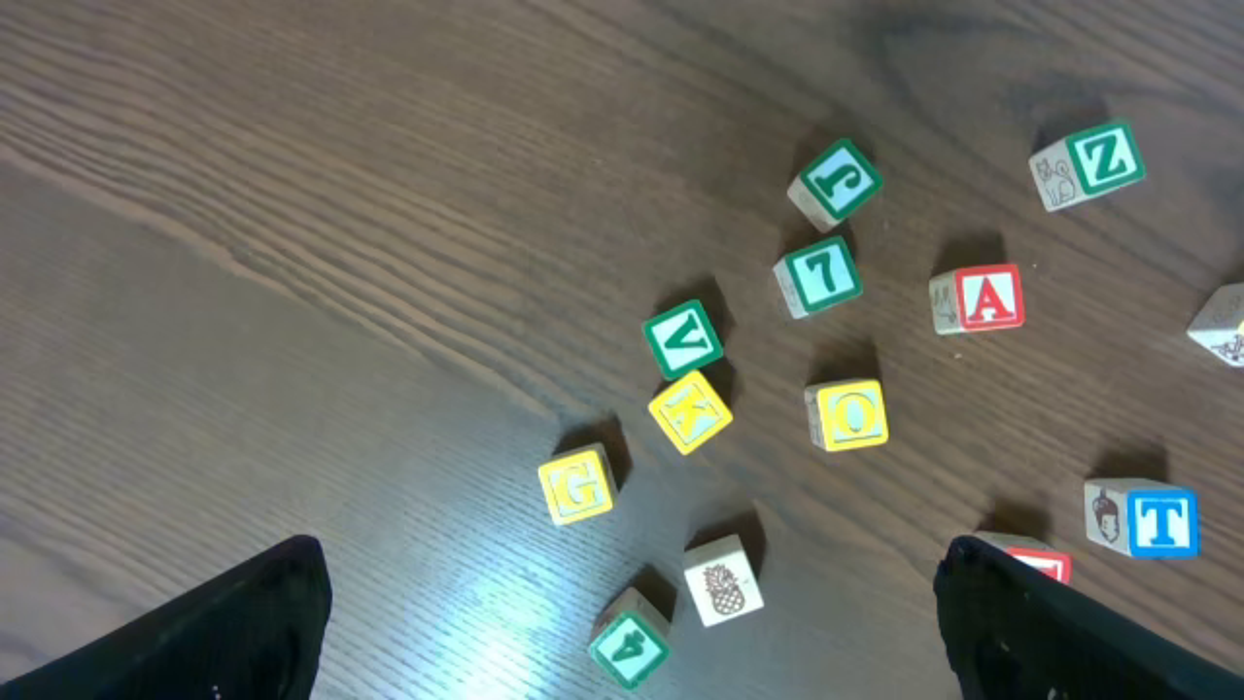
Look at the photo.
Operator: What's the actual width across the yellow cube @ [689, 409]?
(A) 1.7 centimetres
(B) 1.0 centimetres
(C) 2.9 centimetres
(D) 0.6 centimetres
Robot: (C)
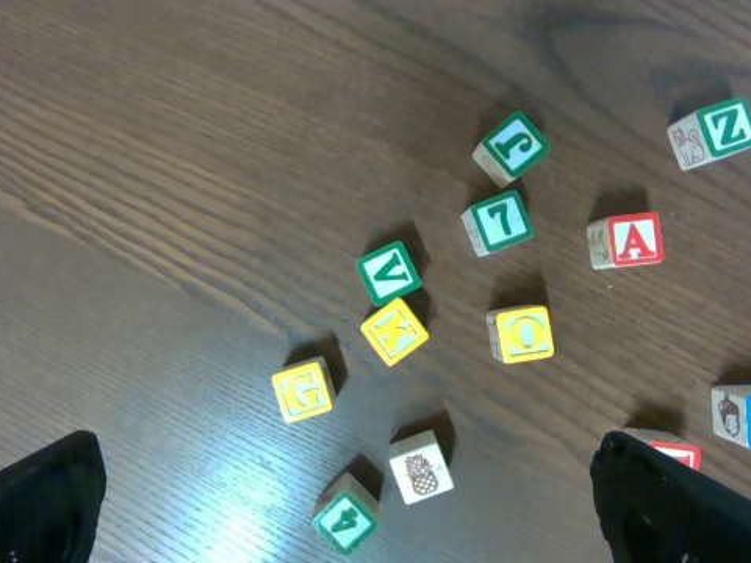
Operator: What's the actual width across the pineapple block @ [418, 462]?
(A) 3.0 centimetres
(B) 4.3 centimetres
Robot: (A)
